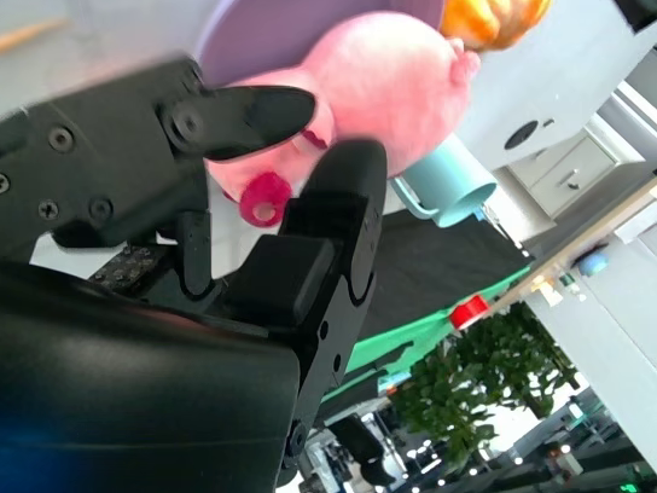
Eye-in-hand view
How far is it from the spot at pixel (52, 28) over to the spot at pixel (452, 163), in centimetres?

Somewhere around 38.6 cm.

At what distance from the camera does the spot at pixel (190, 349) appear, in centimetres?

It's about 6.6 cm away.

Could you check if the spot at pixel (452, 163) is closer to the camera than 20 cm? Answer yes or no.

No.

Determine whether the spot at pixel (434, 267) is positioned at a distance of less than 71 cm from the camera. Answer yes or no.

No.

If you measured from the camera, would the spot at pixel (52, 28) or the spot at pixel (121, 346) be closer?

The spot at pixel (121, 346).

